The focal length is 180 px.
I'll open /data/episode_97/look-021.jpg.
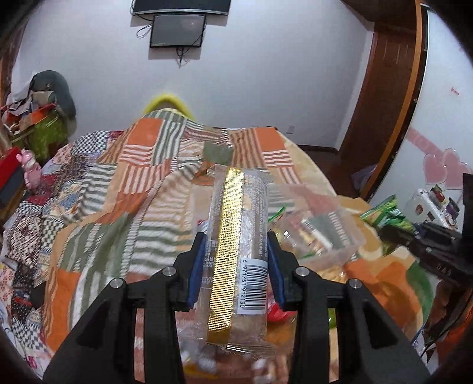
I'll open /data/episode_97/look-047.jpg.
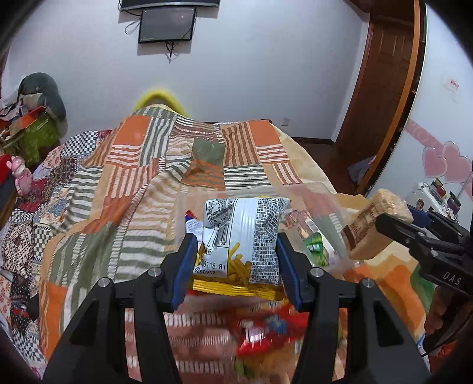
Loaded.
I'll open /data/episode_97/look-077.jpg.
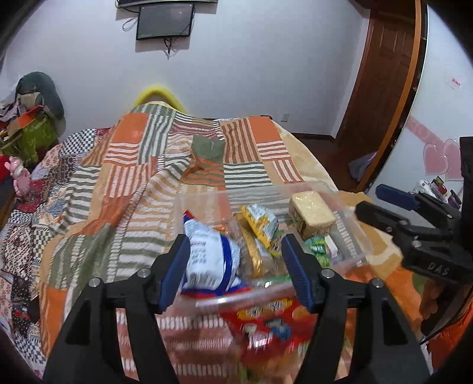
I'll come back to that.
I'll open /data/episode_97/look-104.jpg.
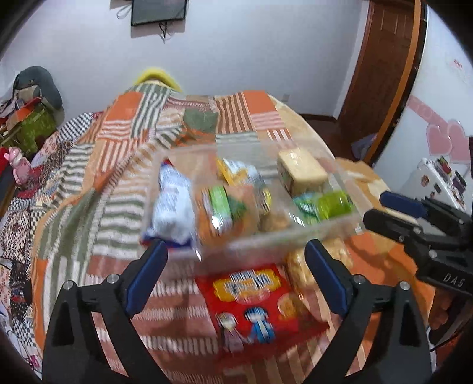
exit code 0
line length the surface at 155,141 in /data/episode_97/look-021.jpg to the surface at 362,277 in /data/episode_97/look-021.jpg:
0.71 m
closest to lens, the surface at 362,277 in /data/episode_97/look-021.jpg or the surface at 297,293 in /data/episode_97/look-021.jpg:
The surface at 297,293 in /data/episode_97/look-021.jpg
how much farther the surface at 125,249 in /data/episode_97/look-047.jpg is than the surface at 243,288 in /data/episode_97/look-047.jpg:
0.13 m
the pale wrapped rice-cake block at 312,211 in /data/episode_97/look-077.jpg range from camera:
0.26 m
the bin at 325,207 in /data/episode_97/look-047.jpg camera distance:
0.35 m
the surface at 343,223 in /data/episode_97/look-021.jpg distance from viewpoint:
0.34 m
